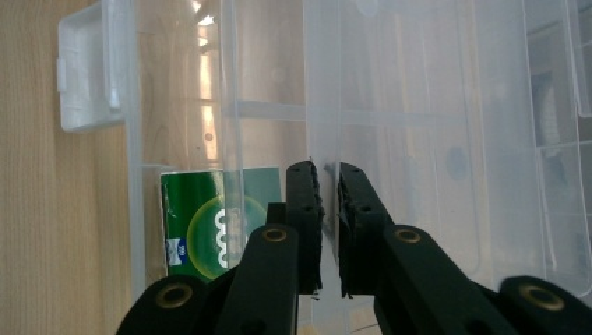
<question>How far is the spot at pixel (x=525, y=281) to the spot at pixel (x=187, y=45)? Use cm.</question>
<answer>28 cm</answer>
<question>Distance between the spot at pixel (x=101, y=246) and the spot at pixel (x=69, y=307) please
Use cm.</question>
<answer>4 cm</answer>
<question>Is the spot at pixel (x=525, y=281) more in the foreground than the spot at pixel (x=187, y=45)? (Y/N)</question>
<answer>Y</answer>
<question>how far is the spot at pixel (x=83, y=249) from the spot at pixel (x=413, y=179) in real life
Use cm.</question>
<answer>25 cm</answer>
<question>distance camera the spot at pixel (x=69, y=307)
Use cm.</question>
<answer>21 cm</answer>
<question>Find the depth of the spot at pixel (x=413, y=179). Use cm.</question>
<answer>23 cm</answer>
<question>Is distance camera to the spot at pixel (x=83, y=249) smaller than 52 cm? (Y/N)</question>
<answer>Y</answer>
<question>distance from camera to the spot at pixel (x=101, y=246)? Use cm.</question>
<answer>22 cm</answer>
